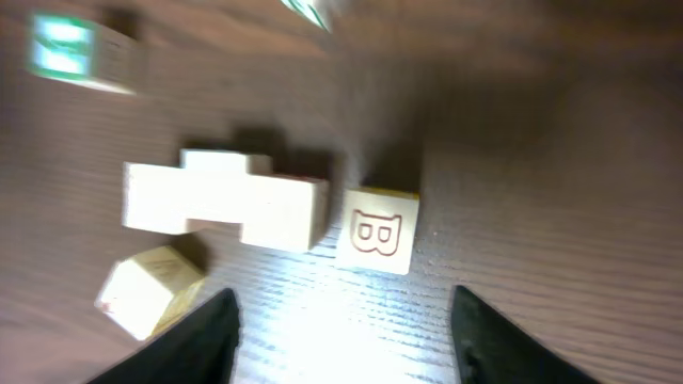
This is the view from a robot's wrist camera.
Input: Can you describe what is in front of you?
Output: Several small, pale blocks are scattered on a dark wooden surface, and one near the middle shows a letter. A block at the upper left has a bright green face, and another green and white item is partly cut off at the top. Bright light reflects off the wood near the bottom, between my dark gripper fingers.
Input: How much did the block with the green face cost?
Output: I can't tell its price from the photo.
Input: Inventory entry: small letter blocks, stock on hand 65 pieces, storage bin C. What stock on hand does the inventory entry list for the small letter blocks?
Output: 65 pieces
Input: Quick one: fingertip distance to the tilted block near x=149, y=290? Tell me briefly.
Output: The separation between the fingertips and the tilted block near x=149, y=290 measures 11.1 cm.
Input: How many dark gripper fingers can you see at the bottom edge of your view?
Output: Two
